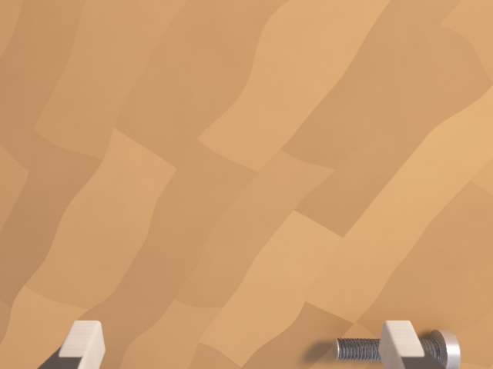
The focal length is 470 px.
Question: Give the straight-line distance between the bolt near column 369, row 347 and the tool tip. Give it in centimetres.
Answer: 14.1 centimetres

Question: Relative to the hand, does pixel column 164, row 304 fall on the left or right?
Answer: left

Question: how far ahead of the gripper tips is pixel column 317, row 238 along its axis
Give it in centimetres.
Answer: 9.9 centimetres

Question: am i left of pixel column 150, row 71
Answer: nope

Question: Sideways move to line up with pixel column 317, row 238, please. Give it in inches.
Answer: 1.5 inches to the right

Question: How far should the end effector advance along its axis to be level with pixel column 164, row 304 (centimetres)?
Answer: 9.6 centimetres

